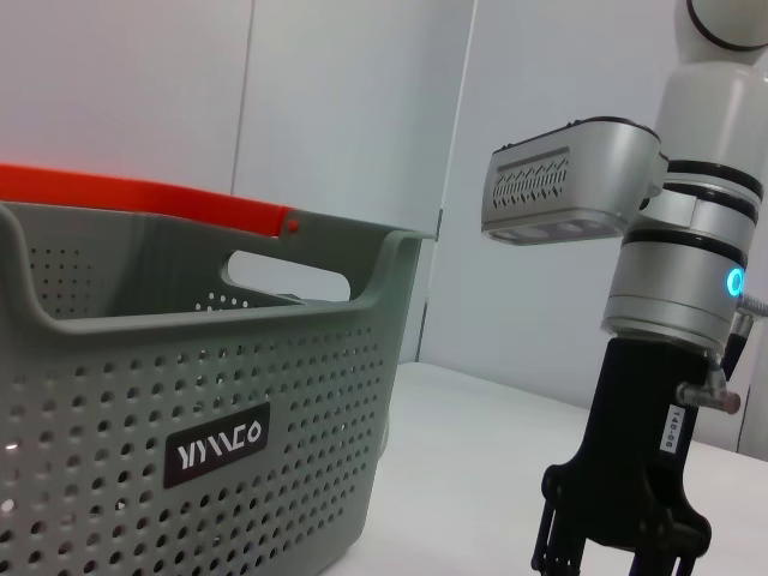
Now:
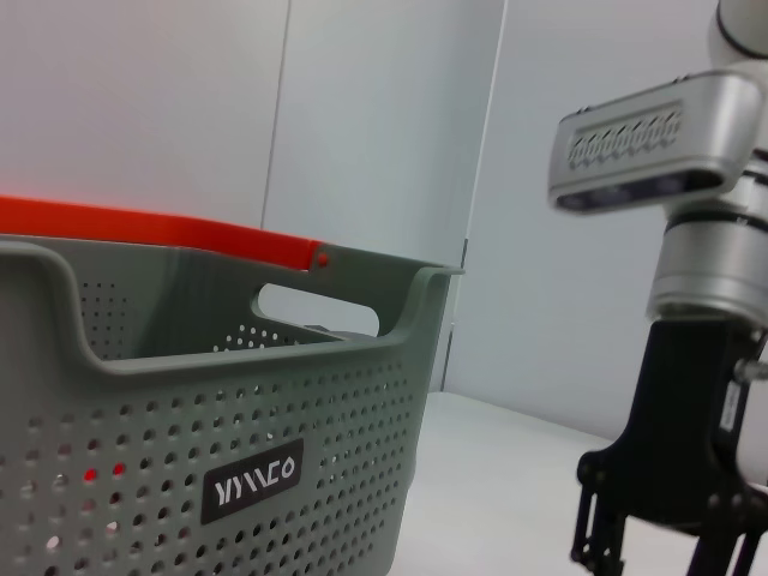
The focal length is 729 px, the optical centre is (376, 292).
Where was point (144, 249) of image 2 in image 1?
[109, 214]
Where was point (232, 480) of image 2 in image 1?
[195, 444]
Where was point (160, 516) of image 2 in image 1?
[120, 480]
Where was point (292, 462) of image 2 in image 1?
[258, 426]
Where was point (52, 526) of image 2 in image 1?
[7, 489]
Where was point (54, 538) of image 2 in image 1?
[9, 501]
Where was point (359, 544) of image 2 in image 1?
[329, 508]
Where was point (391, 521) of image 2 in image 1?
[362, 486]
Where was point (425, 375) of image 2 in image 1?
[395, 340]
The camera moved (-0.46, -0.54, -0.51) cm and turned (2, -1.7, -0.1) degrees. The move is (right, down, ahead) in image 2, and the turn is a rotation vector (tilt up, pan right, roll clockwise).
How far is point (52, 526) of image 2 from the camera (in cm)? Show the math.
Match in image 1: (7, 489)
Lens distortion: small
Without the rotation = (7, 489) rotated by (-2, 1.7, 0.1) degrees = (30, 513)
Shift in x = 30 - 52 = -22 px
Pixels from centre = 30 - 376 = -346 px
Depth = (focal length · move right - pixels from centre · move ahead) / shift = (729 · (-0.46) - (-346) · (-0.51)) / (-22) = (-335.34 - 176.46) / (-22) = -511.8 / (-22) = 23.3 cm
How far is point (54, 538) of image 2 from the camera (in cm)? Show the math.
Match in image 1: (9, 501)
Lens distortion: small
Without the rotation = (9, 501) rotated by (-2, 1.7, 0.1) degrees = (32, 525)
Shift in x = 32 - 54 = -22 px
Pixels from centre = 32 - 376 = -344 px
Depth = (focal length · move right - pixels from centre · move ahead) / shift = (729 · (-0.46) - (-344) · (-0.51)) / (-22) = (-335.34 - 175.44) / (-22) = -510.78 / (-22) = 23.2 cm
